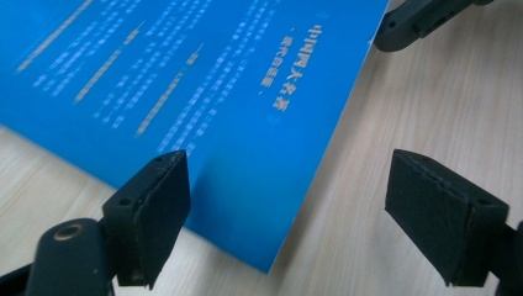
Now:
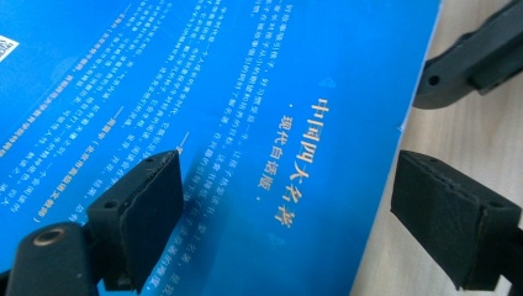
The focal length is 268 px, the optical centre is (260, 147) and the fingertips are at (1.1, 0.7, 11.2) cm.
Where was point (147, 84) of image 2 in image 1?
[166, 4]
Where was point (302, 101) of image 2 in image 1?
[301, 26]
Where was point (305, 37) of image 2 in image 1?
out of view
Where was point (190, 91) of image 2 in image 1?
[205, 13]
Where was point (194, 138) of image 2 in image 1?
[207, 49]
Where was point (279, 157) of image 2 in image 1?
[279, 64]
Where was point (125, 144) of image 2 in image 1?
[147, 50]
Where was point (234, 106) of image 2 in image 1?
[244, 28]
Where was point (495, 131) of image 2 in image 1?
[439, 77]
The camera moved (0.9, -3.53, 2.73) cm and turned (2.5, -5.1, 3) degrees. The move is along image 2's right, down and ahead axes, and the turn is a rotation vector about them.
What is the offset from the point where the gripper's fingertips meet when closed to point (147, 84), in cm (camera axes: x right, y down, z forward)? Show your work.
Match in image 1: (166, 4)
Lens distortion: small
Without the rotation = (166, 4) rotated by (-2.5, 5.1, -3) degrees = (187, 27)
Parallax in y = 27 - 84 = -57 px
Pixels from centre = 27 - 147 = -120 px
Depth = (focal length * move down - pixels from centre * move ahead) / parallax = (268 * (-3.53) - (-120) * 2.73) / (-57) = (-946.04 - (-327.6)) / (-57) = -618.44 / (-57) = 10.8 cm
Right of the camera = (x - centre x) * depth / focal length = (147 - 260) * 10.8 / 268 = -4.6 cm
Down from the camera = (y - centre y) * depth / focal length = (84 - 147) * 10.8 / 268 = -2.5 cm
Offset = (right, down, depth) - fingertips = (-4.6, -2.5, 10.8) - (1.1, 0.7, 11.2) = (-5.7, -3.2, -0.4) cm
Would the fingertips close on that exact spot? no
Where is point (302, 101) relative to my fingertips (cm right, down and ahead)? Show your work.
Match in image 1: (301, 26)
Lens distortion: small
Without the rotation = (301, 26) rotated by (-2.5, 5.1, -3) degrees = (319, 35)
Parallax in y = 35 - 101 = -66 px
Pixels from centre = 35 - 147 = -112 px
Depth = (focal length * move down - pixels from centre * move ahead) / parallax = (268 * (-3.53) - (-112) * 2.73) / (-66) = (-946.04 - (-305.76)) / (-66) = -640.28 / (-66) = 9.7 cm
Right of the camera = (x - centre x) * depth / focal length = (302 - 260) * 9.7 / 268 = 1.5 cm
Down from the camera = (y - centre y) * depth / focal length = (101 - 147) * 9.7 / 268 = -1.7 cm
Offset = (right, down, depth) - fingertips = (1.5, -1.7, 9.7) - (1.1, 0.7, 11.2) = (0.4, -2.4, -1.5) cm
Would the fingertips close on that exact spot? no
